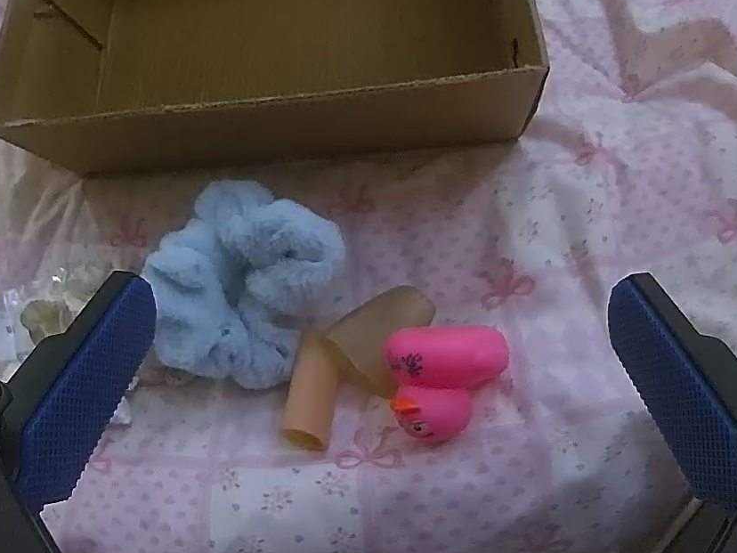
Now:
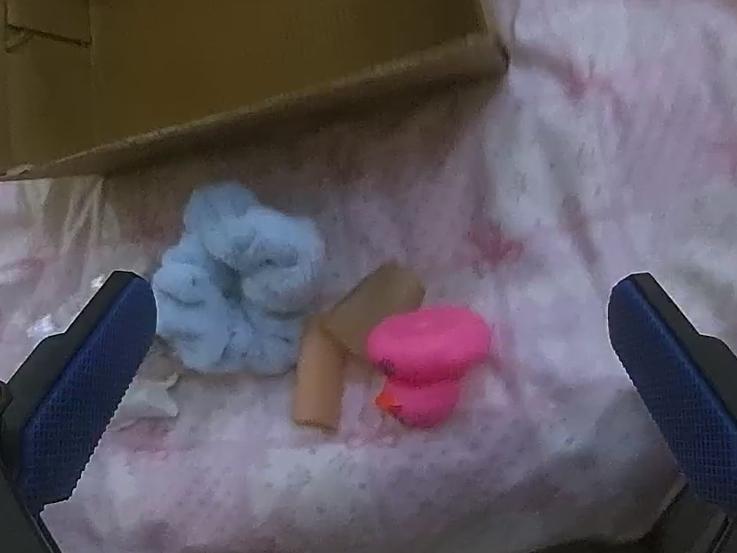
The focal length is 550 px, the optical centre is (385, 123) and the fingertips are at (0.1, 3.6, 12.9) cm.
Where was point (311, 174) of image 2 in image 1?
[322, 203]
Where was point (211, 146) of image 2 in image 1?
[217, 164]
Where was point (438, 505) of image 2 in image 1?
[435, 539]
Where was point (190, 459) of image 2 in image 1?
[136, 474]
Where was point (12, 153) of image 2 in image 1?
[13, 108]
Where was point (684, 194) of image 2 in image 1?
[678, 251]
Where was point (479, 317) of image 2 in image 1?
[499, 333]
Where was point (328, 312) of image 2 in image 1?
[327, 328]
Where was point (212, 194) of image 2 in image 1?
[231, 186]
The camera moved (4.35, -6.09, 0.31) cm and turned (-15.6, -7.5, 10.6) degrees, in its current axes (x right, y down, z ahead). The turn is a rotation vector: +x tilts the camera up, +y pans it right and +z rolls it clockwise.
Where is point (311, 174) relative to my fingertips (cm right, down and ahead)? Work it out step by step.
In image 1: (322, 203)
Lens distortion: small
Without the rotation = (322, 203) rotated by (15.6, 7.5, -10.6) degrees = (396, 56)
Shift in y = 56 - 174 = -118 px
Pixels from centre = 56 - 123 = -67 px
Depth = (focal length * move down - pixels from centre * move ahead) / shift = (550 * (-6.09) - (-67) * 0.31) / (-118) = (-3349.5 - (-20.77)) / (-118) = -3328.73 / (-118) = 28.2 cm
Right of the camera = (x - centre x) * depth / focal length = (311 - 385) * 28.2 / 550 = -3.8 cm
Down from the camera = (y - centre y) * depth / focal length = (174 - 123) * 28.2 / 550 = 2.6 cm
From the fingertips = (right, down, depth) - fingertips = (-3.8, 2.6, 28.2) - (0.1, 3.6, 12.9) = (-3.9, -1.0, 15.3) cm
Would the fingertips close on that exact spot? no
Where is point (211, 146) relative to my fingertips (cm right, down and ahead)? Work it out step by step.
In image 1: (217, 164)
Lens distortion: small
Without the rotation = (217, 164) rotated by (15.6, 7.5, -10.6) degrees = (288, 38)
Shift in y = 38 - 146 = -108 px
Pixels from centre = 38 - 123 = -85 px
Depth = (focal length * move down - pixels from centre * move ahead) / shift = (550 * (-6.09) - (-85) * 0.31) / (-108) = (-3349.5 - (-26.35)) / (-108) = -3323.15 / (-108) = 30.8 cm
Right of the camera ≈ -10.1 cm
Down from the camera ≈ 1.3 cm
From the fingertips = (right, down, depth) - fingertips = (-10.1, 1.3, 30.8) - (0.1, 3.6, 12.9) = (-10.2, -2.3, 17.9) cm
Would the fingertips close on that exact spot? no
